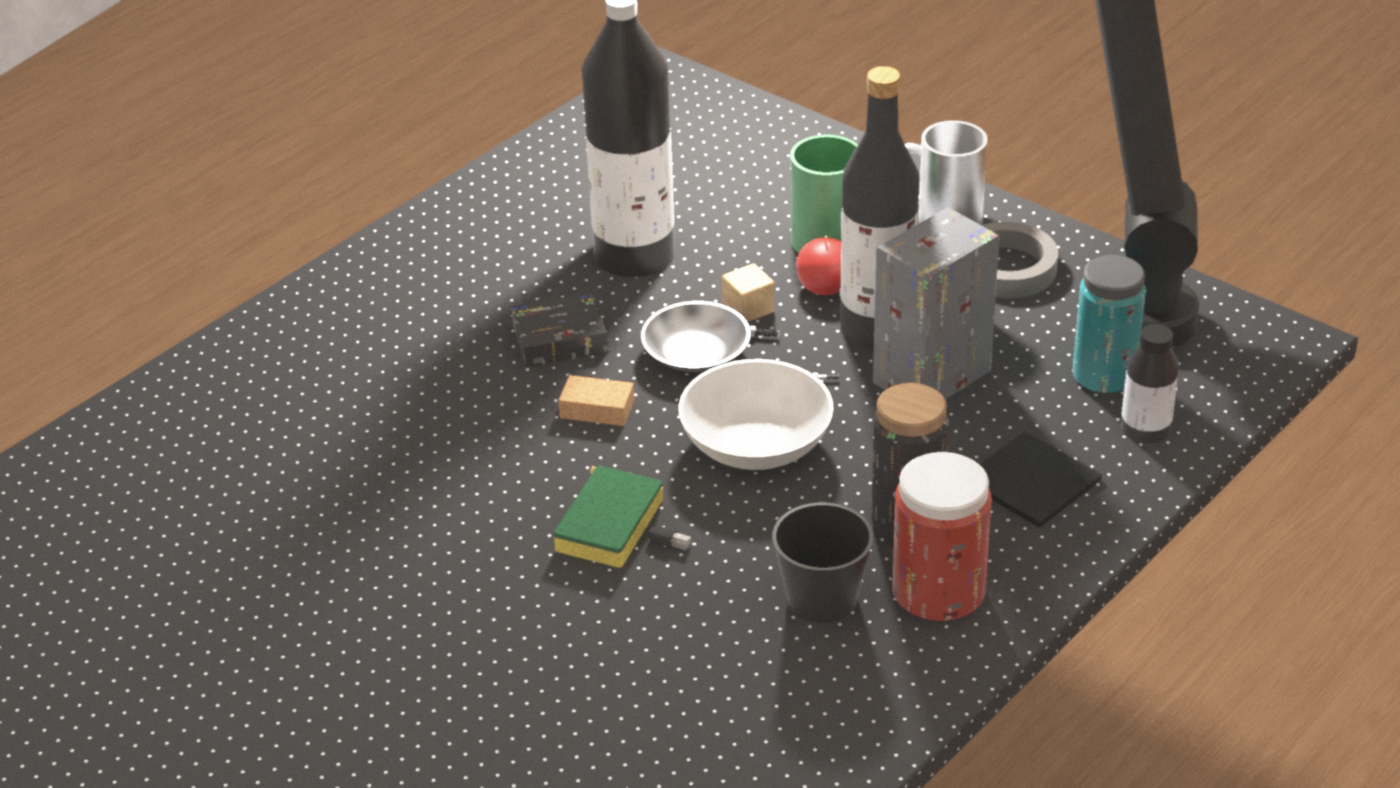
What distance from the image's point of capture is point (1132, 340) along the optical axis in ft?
7.666

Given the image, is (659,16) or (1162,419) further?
(659,16)

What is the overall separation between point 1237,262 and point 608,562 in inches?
77.27

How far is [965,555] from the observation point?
208.1 cm

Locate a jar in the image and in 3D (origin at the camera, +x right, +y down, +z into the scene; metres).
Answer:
(1108,322), at (0.395, -0.069, 2.316)

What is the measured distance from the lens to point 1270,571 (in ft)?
10.843

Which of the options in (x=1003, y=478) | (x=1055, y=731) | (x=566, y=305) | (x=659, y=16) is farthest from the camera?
(x=659, y=16)

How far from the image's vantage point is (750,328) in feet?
8.056

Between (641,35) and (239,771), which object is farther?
(641,35)

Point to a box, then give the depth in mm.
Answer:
(596, 400), 2352 mm

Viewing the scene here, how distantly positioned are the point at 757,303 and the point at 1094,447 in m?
0.389

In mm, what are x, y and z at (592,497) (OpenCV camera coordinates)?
(-101, 97, 2238)

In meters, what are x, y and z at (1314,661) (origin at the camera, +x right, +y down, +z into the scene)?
(0.813, 0.354, 3.168)

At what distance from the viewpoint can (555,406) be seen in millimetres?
2384

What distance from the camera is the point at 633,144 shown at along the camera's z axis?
8.029ft

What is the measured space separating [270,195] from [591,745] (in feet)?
7.415

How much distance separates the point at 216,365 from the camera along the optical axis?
2.450 metres

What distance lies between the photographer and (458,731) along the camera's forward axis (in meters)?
2.043

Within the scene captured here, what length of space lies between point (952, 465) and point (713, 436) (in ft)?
1.046
